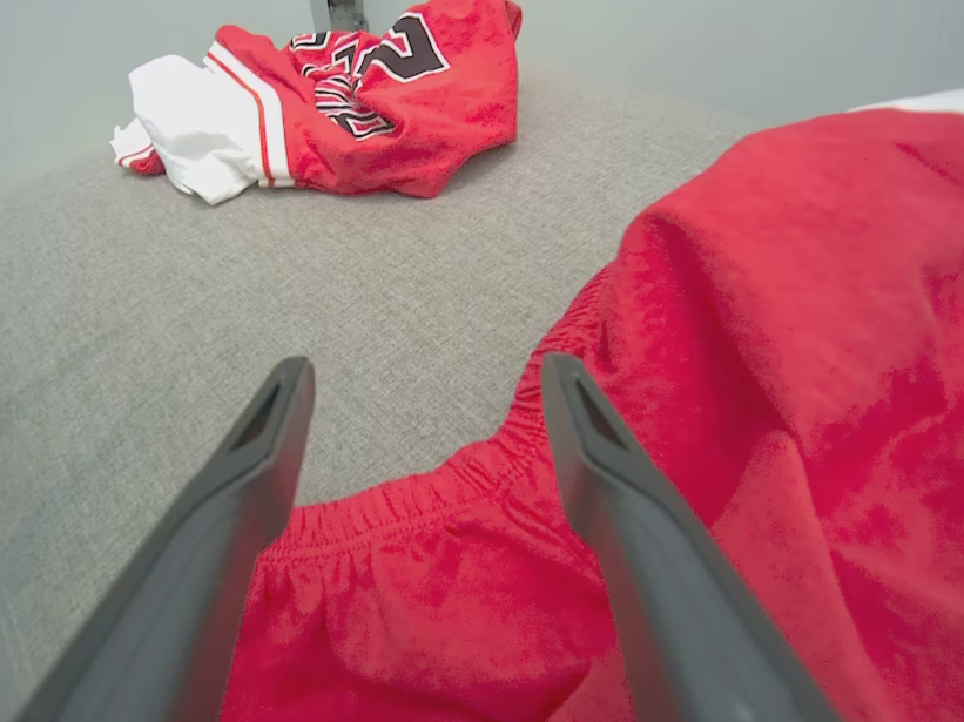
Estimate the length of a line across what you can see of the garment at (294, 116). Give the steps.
Real span ≈ 25.8 cm
Endpoints: (113, 146), (517, 80)
Apparent span = √((517 - 113)² + (146 - 80)²) = 409 px
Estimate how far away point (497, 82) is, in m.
0.329
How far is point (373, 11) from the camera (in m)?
1.045
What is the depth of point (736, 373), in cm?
13.1
